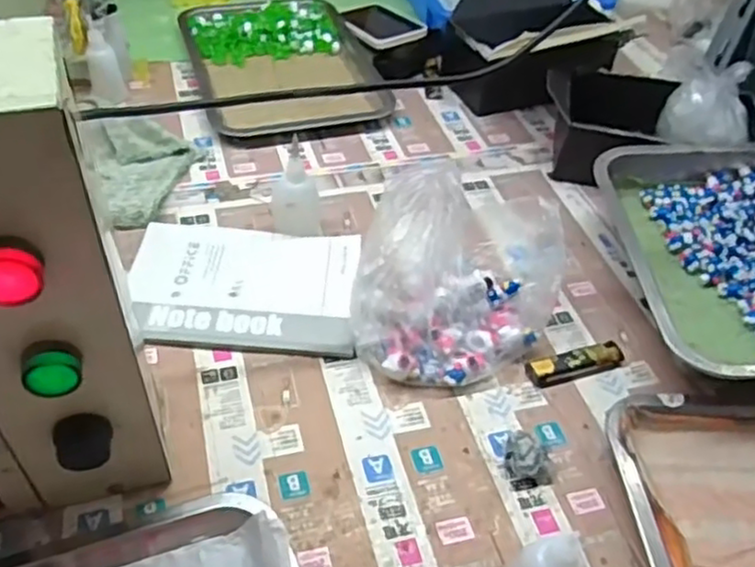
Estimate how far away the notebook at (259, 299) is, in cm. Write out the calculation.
Edges: (128, 280), (352, 296)
Actual size ≈ 19.5 cm
Size in pixels = √((352 − 128)² + (296 − 280)²) = 225 px
Focal length ≈ 680 px
Depth = focal length × actual size ÷ size in pixels = 680 × 19.5 ÷ 225 = 58.9 cm
